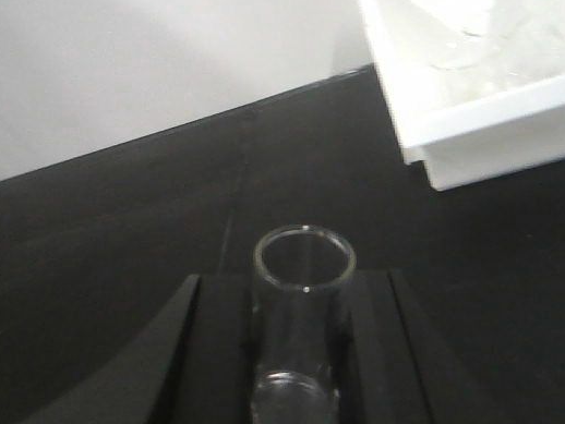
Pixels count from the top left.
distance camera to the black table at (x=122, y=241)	498 mm
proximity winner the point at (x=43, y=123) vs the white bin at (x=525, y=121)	The white bin at (x=525, y=121)
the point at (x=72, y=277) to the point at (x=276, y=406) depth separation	382 mm
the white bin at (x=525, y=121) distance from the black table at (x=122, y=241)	351 mm
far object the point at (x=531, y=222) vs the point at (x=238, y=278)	The point at (x=531, y=222)
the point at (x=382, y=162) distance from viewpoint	442 mm
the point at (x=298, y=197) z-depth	450 mm
